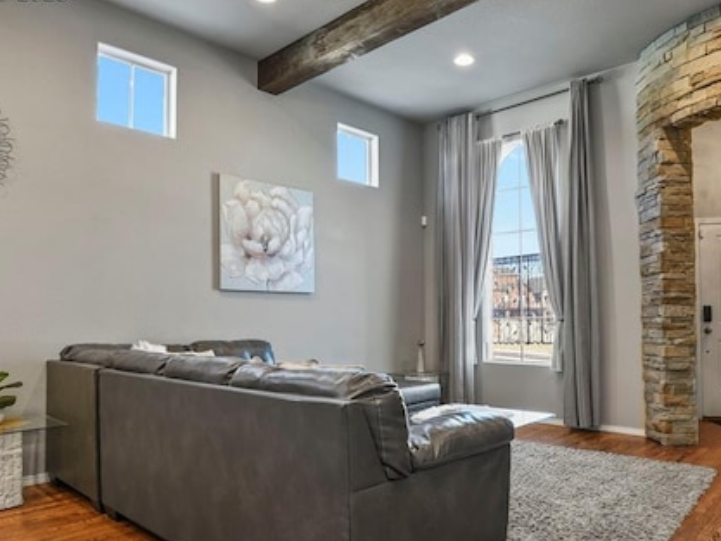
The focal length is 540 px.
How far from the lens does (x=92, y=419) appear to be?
3089mm

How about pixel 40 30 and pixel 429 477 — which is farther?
pixel 40 30

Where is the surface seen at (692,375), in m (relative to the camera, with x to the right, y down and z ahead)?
(2.75, 0.87, 4.22)

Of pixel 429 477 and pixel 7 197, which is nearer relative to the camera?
pixel 429 477

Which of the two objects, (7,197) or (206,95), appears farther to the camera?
(206,95)

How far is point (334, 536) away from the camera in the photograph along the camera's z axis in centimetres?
162

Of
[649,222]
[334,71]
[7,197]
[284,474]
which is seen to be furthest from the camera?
[334,71]

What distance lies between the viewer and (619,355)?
15.7ft

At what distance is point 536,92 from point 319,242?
106 inches

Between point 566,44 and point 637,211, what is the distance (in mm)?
1574

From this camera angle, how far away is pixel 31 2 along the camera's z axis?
13.0 ft

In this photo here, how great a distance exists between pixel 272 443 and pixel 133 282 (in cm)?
280

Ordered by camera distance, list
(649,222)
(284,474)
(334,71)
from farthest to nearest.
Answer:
(334,71) → (649,222) → (284,474)

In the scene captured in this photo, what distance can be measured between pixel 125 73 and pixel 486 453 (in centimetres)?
396

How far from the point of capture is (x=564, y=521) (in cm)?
258

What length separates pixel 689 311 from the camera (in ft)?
14.1

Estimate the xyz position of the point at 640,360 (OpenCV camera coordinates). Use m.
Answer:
(2.52, 0.81, 4.64)

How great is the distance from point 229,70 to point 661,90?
11.9 feet

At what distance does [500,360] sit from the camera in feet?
19.2

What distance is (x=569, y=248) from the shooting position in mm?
5072

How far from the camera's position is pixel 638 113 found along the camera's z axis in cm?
474

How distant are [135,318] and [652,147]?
4.36 meters

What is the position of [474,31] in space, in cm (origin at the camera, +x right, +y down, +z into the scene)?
(93, -191, 446)
